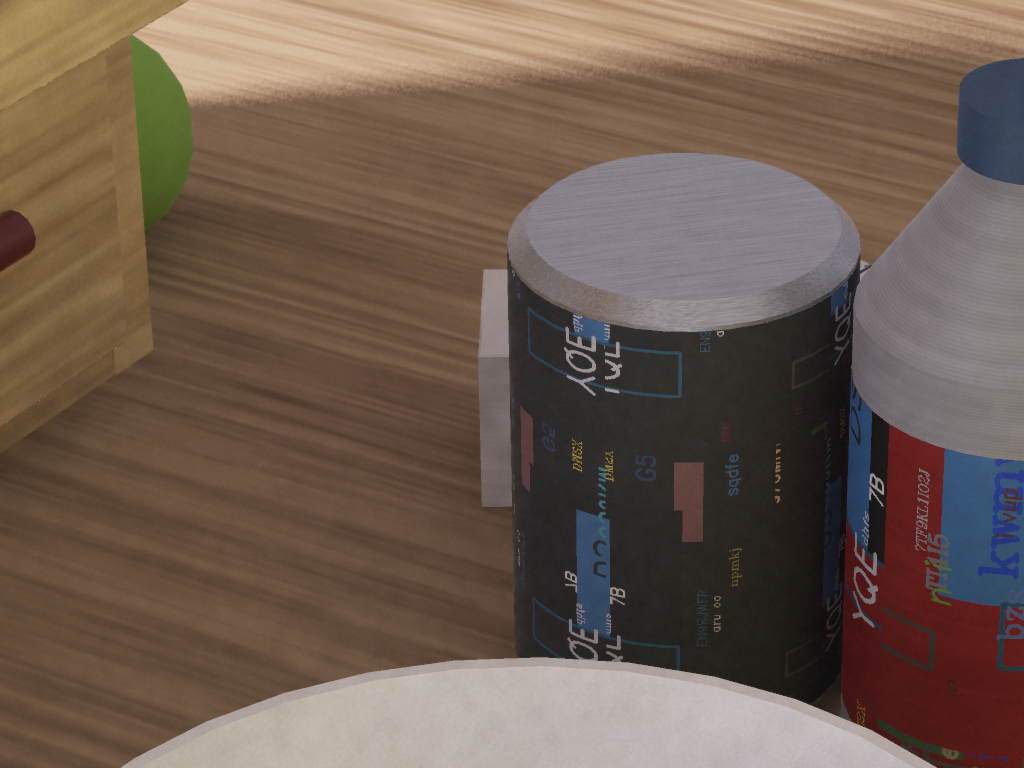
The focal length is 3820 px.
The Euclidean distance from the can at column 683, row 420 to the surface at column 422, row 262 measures 248 mm.
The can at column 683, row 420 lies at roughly 779 mm from the camera.
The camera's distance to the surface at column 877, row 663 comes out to 788 mm.
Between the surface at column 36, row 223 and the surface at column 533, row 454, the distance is 161 mm.
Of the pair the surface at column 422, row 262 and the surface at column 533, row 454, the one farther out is the surface at column 422, row 262.
